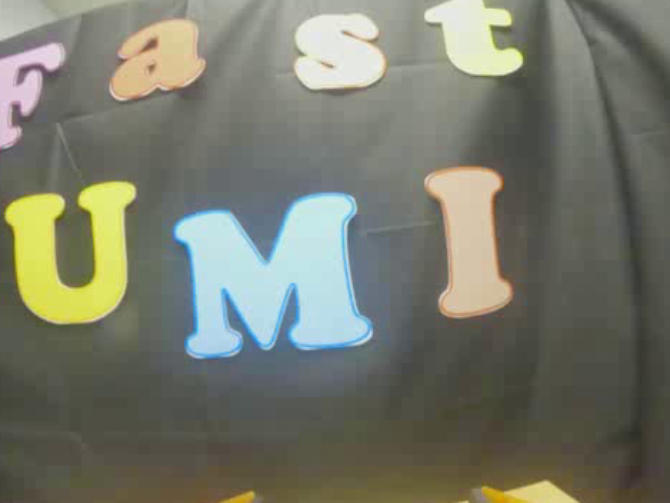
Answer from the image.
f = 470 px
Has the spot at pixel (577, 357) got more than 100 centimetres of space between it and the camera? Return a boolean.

false

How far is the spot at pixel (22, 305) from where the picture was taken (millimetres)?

approximately 795 millimetres

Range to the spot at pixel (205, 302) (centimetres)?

approximately 79.8 centimetres

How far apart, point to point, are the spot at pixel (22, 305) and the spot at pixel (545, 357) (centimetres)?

approximately 103.3 centimetres

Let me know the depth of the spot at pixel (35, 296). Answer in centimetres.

approximately 80.0 centimetres

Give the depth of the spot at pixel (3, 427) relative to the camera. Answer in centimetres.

approximately 75.5 centimetres

